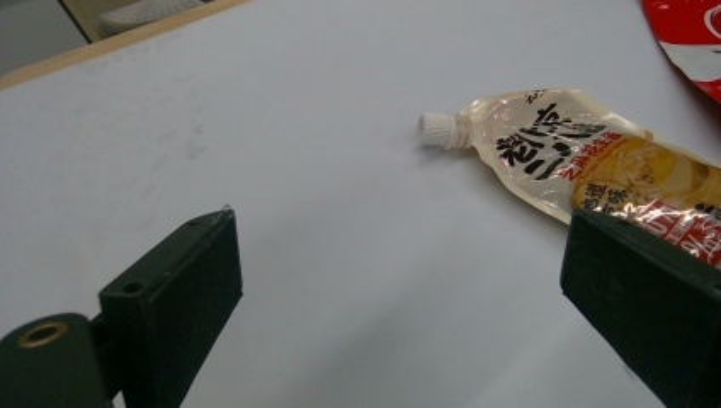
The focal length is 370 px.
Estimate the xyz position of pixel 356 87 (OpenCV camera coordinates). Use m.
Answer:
(-0.002, -0.081, 0.257)

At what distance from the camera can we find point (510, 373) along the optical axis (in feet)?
0.446

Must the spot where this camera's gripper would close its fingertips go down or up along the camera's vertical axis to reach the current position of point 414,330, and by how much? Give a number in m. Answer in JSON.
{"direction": "down", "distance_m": 0.045}

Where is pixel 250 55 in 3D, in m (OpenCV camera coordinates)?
(-0.088, -0.121, 0.299)

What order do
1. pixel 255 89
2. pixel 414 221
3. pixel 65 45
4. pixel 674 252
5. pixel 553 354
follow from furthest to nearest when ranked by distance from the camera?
pixel 65 45 > pixel 255 89 > pixel 414 221 > pixel 553 354 > pixel 674 252

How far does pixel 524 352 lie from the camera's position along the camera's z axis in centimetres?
14.0

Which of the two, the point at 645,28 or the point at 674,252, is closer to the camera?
the point at 674,252

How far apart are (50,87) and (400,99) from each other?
0.284 meters

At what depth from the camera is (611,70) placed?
24.3 centimetres

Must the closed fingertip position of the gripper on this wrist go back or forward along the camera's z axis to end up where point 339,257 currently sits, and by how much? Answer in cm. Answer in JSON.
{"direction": "forward", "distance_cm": 6.1}

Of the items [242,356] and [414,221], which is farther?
[414,221]

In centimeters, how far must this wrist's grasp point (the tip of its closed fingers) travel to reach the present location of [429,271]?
6.1

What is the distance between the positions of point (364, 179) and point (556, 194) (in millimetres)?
95

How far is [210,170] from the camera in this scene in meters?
0.219

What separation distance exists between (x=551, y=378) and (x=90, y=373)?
14.2 cm

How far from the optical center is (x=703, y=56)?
23.7 centimetres

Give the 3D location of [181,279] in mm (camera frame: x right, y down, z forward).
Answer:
(-33, 14, 68)

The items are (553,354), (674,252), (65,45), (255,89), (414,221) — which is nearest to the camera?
(674,252)

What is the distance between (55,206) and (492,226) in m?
0.243

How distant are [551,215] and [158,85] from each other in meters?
0.286

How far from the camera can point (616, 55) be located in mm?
252

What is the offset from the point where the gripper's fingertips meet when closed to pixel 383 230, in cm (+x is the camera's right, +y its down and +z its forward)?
(0.1, 0.7, 6.9)

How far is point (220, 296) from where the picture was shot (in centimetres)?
8.2

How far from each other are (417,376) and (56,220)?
211 mm

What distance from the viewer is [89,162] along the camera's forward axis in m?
0.234

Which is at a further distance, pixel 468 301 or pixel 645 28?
pixel 645 28

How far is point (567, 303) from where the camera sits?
0.150 m
